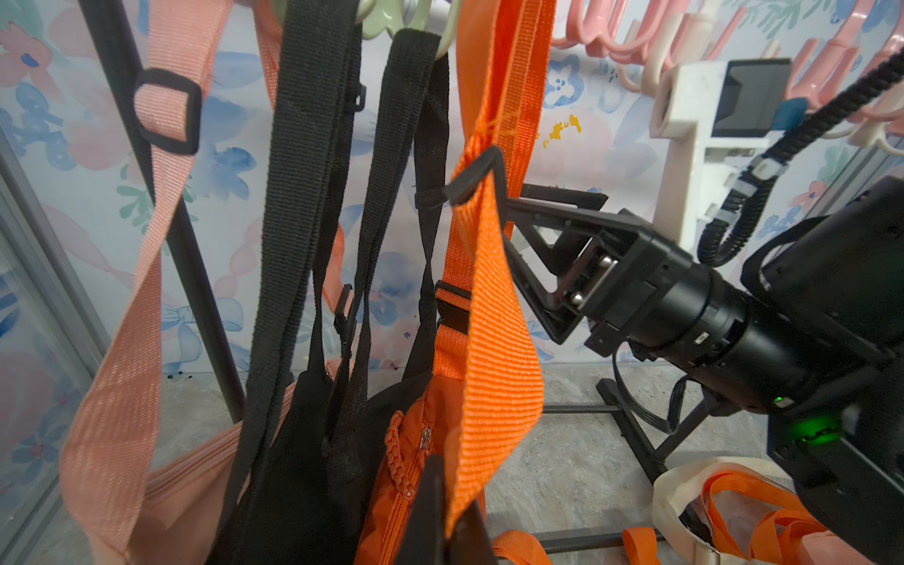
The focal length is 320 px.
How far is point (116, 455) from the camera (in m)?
0.167
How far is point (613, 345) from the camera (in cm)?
16.8
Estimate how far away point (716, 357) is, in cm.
17.2
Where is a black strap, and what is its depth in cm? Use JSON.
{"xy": [412, 52], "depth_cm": 17.2}
